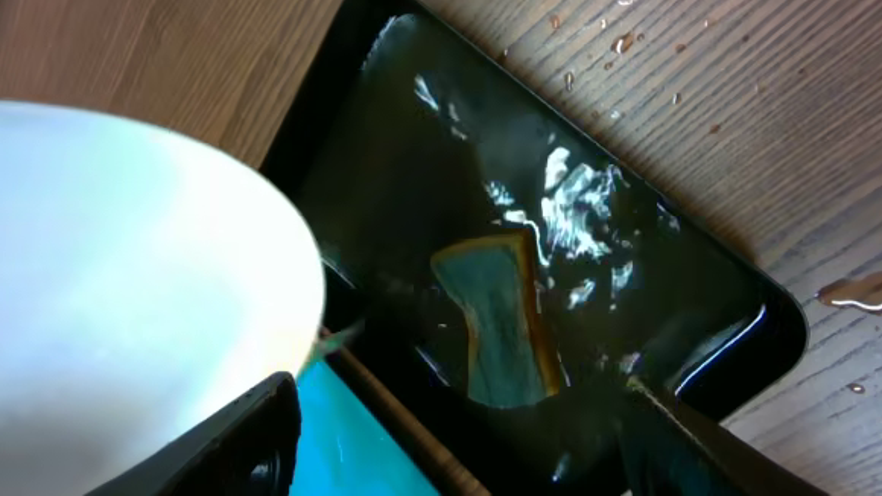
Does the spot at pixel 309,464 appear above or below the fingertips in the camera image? below
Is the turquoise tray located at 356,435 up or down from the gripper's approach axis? down
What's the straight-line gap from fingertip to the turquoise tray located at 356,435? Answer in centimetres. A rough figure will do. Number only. 30
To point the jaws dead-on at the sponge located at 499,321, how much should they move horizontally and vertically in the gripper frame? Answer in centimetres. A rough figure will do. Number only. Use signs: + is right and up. (2, -11)
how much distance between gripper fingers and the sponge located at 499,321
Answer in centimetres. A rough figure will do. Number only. 20
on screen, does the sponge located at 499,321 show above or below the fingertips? above
